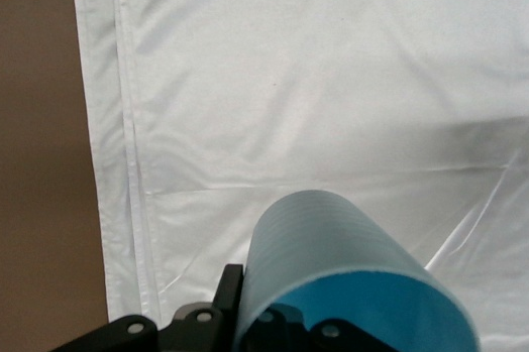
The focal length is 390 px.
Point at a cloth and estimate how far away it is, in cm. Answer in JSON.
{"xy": [380, 55], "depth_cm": 44.0}
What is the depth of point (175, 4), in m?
0.414
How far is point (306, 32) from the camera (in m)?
0.429
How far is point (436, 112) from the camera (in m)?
0.461
